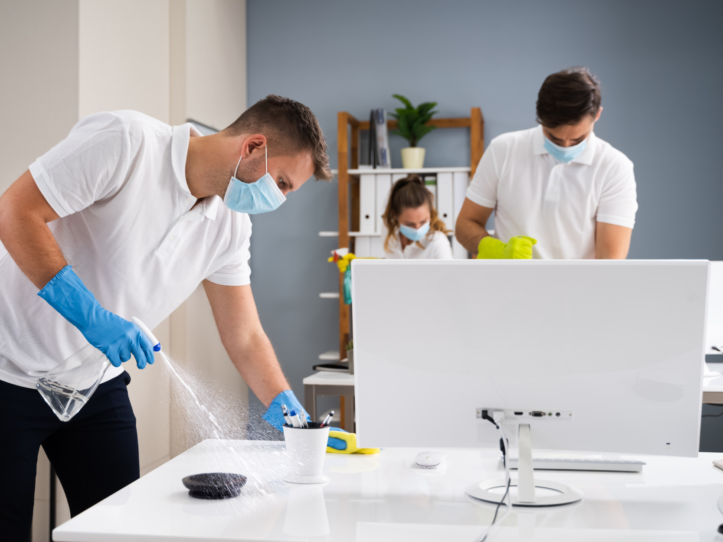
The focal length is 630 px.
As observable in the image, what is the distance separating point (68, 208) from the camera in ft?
4.02

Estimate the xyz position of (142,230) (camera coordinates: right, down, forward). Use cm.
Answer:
(-47, -9, 136)

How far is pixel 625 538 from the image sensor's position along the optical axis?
90cm

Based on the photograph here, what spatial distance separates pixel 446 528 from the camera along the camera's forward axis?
935mm

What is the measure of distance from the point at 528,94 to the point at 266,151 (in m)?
2.72

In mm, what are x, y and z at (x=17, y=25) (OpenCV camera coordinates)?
(-1321, -944, 2398)

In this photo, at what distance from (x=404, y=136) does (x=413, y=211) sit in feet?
2.36

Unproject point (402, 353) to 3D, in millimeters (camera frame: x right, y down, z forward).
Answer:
(66, 133, 1017)

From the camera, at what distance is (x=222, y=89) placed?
3.68 metres

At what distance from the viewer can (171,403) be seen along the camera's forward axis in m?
3.15

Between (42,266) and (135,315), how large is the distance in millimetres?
290

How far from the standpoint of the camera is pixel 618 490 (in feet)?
3.66

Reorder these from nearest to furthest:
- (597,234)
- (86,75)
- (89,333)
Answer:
(89,333)
(597,234)
(86,75)

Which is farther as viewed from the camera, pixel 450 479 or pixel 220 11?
pixel 220 11

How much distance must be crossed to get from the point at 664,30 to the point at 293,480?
3.52 meters

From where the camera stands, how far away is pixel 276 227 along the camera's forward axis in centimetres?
396

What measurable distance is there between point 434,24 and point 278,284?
185cm

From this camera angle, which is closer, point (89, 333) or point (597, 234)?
point (89, 333)

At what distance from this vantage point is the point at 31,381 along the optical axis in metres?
1.28

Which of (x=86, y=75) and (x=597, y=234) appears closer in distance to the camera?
(x=597, y=234)

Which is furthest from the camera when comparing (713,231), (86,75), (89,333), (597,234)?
(713,231)

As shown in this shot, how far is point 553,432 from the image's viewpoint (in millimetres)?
1022

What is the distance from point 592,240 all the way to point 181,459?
1453 mm
